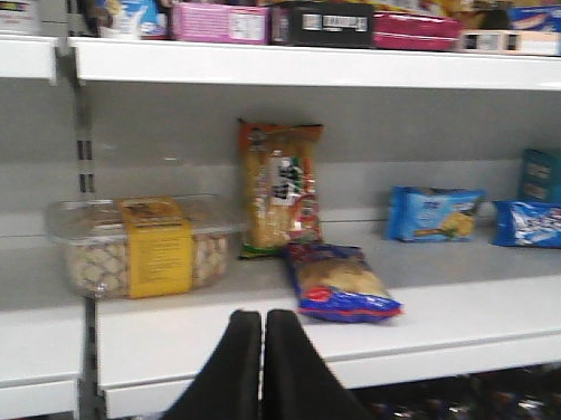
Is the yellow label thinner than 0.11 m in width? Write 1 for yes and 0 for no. 1
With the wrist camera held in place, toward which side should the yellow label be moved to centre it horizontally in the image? right
